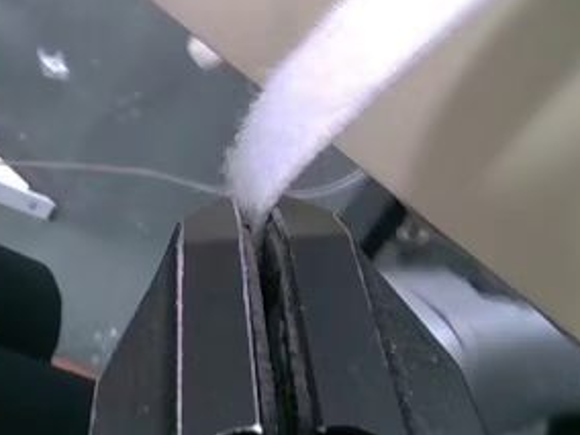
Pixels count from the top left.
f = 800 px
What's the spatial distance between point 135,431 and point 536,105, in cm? Between point 135,431 and point 536,105, the distance is 13.4 cm.
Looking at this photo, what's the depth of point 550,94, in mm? From the lens, point 550,94 is about 171 mm away.
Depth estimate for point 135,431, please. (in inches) Point 135,431 has a depth from the camera of 2.5 in.
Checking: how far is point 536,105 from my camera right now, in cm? From the lens, point 536,105 is about 17.3 cm away.
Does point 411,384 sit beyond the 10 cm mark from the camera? nope
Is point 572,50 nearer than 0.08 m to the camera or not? nope
